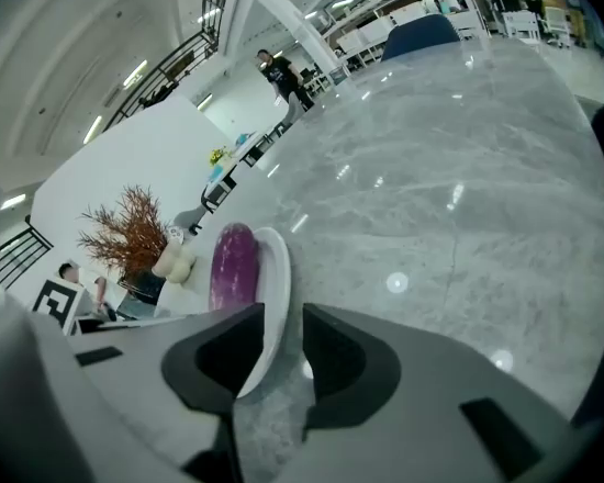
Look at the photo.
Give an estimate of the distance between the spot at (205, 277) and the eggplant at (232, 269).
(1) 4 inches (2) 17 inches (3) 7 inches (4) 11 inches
3
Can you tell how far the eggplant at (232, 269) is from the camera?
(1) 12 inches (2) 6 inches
2
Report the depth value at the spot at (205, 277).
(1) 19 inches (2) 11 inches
2
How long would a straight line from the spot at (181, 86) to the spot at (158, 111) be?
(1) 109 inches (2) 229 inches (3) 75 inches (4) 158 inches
3
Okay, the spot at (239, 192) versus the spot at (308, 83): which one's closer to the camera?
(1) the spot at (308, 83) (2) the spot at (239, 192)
2
